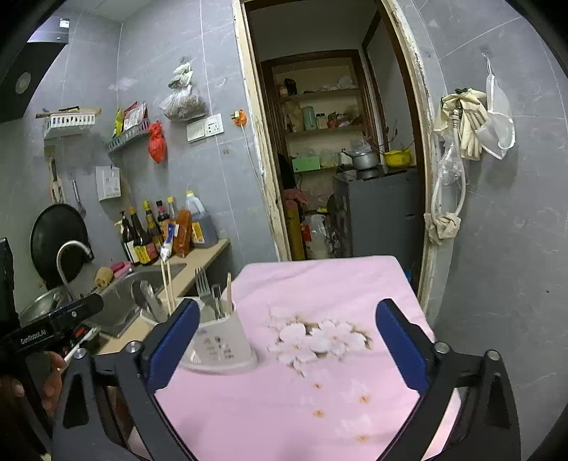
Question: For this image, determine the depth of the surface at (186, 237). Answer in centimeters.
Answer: 84.4 centimeters

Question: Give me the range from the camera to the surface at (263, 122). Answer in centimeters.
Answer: 78.7 centimeters

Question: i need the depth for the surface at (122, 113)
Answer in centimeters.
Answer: 72.5 centimeters

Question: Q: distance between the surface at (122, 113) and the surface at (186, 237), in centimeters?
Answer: 75.1 centimeters

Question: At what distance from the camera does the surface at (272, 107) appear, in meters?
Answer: 1.805 meters

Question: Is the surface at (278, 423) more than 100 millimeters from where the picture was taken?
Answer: yes

